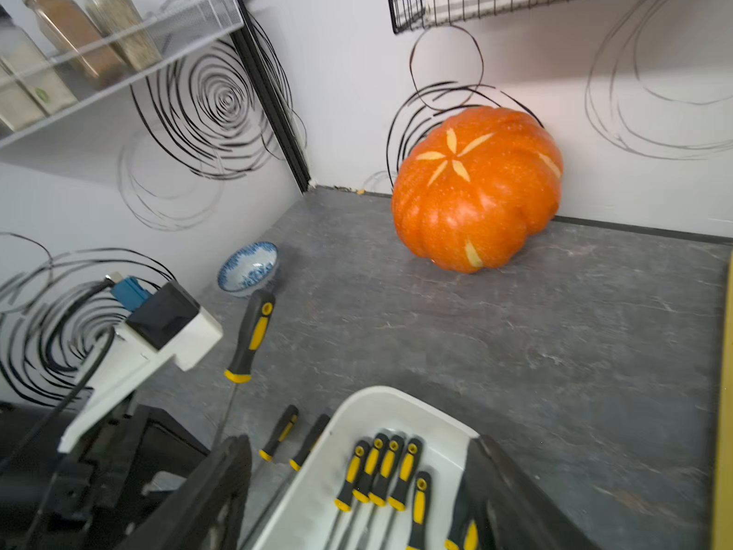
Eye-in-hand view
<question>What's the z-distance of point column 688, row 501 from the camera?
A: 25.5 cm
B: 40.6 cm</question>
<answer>A</answer>
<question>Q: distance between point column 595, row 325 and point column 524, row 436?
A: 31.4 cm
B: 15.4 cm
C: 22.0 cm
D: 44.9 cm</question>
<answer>B</answer>
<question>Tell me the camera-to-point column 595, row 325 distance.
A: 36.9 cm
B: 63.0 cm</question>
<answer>A</answer>
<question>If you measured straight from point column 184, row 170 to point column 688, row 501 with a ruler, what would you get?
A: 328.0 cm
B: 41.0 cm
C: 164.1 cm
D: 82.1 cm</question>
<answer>D</answer>
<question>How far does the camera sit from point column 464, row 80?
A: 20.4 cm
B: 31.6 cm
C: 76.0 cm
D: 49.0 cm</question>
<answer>D</answer>
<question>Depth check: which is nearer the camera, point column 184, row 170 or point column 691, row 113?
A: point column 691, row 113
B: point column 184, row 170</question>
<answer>A</answer>
